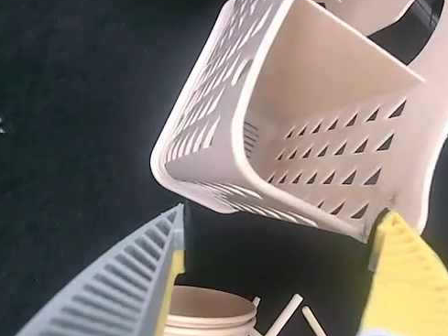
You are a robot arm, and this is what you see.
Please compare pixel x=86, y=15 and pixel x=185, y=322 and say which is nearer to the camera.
Pixel x=185, y=322.
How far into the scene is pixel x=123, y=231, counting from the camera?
25.6 cm.
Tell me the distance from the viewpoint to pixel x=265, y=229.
28.4 cm.
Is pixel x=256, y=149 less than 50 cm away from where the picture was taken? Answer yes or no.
Yes.
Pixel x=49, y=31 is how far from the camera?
25.5 cm.
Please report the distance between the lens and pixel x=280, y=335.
28.7 cm.
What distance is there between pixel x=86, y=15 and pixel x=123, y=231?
13.7 cm.
